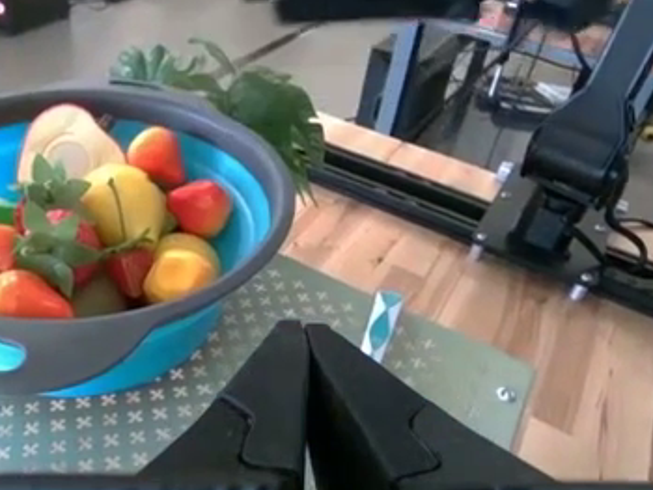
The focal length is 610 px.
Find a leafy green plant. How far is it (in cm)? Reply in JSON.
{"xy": [237, 94], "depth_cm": 40.7}
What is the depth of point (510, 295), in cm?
60.4
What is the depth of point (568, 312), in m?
0.59
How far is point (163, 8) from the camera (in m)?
3.98
